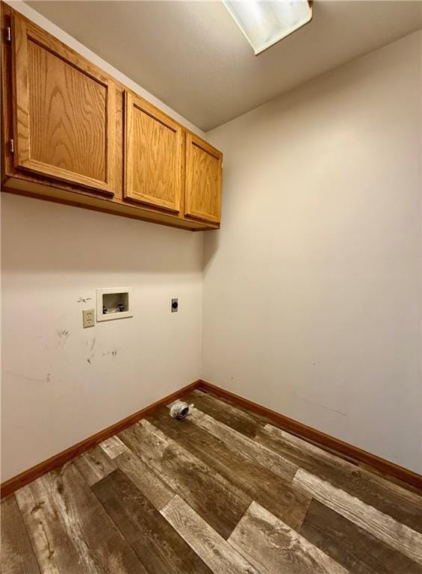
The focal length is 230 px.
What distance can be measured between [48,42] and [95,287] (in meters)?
1.22

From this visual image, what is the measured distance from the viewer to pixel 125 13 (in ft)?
3.95

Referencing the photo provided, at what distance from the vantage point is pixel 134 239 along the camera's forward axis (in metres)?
1.75

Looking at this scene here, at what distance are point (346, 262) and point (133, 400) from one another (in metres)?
1.91

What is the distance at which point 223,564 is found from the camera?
0.95 metres

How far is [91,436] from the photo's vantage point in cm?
157

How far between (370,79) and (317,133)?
1.21 ft

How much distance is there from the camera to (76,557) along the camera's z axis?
96 cm

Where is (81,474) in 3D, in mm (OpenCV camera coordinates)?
(-767, 1116, 1348)

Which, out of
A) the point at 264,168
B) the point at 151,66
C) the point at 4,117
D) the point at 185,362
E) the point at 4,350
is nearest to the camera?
the point at 4,117

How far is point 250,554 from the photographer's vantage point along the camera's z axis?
987 millimetres

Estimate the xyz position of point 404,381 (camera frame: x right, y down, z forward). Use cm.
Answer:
(118, 57, 138)

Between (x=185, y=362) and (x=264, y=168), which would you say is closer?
(x=264, y=168)

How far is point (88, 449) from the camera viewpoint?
154cm

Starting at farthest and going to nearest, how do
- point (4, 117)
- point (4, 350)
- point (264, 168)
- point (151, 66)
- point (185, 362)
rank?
point (185, 362) → point (264, 168) → point (151, 66) → point (4, 350) → point (4, 117)

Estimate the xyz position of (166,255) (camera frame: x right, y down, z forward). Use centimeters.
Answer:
(-39, -28, 202)

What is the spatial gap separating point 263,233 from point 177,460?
5.79ft

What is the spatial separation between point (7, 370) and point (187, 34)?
2.13 meters

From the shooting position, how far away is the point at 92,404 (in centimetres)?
158

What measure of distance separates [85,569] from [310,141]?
103 inches

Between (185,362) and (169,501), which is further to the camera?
(185,362)

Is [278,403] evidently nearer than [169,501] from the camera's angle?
No

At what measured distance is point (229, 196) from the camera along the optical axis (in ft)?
6.91
